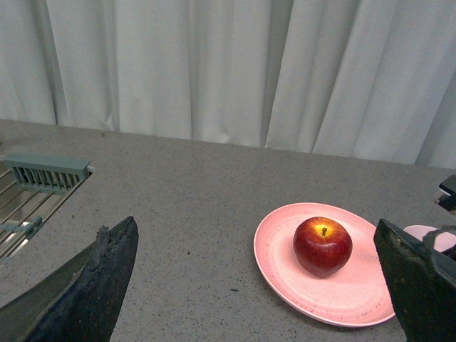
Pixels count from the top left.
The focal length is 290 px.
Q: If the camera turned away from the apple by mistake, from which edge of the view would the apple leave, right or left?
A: right
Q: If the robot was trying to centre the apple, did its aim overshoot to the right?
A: no
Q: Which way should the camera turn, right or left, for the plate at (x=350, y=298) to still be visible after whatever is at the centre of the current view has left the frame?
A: right
